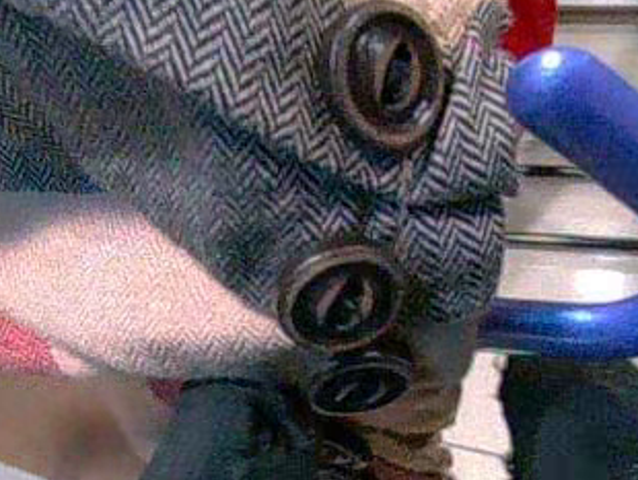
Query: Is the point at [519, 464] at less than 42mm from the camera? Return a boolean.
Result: False
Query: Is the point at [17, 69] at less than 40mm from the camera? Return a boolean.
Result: False
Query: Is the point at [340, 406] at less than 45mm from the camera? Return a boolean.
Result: False
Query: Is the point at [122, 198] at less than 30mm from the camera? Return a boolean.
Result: False
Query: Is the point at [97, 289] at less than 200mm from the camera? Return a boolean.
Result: True
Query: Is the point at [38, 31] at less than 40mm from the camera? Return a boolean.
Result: False
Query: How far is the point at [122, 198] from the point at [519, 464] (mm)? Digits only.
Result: 45
